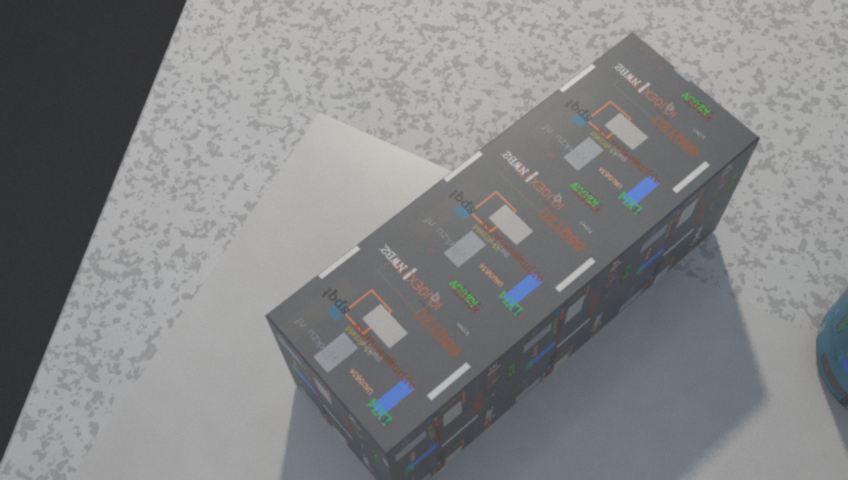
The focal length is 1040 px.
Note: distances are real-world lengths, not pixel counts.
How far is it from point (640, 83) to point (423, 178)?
122 mm

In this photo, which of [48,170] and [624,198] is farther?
[48,170]

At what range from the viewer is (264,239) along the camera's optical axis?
1.592 feet

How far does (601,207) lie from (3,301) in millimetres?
976

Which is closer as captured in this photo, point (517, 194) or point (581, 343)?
point (517, 194)

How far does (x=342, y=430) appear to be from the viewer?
41.7 centimetres

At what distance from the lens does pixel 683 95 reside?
41.7 cm

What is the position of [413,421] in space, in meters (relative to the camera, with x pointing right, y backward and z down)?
(-0.004, -0.361, 0.063)

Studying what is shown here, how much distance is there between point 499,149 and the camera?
408mm

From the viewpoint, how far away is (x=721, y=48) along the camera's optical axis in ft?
1.727

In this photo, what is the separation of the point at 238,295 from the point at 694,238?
0.676 feet

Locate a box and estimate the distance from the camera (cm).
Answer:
(512,261), 38.7 cm

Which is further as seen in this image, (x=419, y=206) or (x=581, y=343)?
(x=581, y=343)

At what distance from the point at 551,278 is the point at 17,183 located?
1.039 m

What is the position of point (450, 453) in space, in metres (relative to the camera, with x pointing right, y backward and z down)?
(0.011, -0.426, 0.087)

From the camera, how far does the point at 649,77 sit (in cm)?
42.1

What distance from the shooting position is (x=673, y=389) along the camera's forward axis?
1.467 ft

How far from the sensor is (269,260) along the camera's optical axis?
480mm
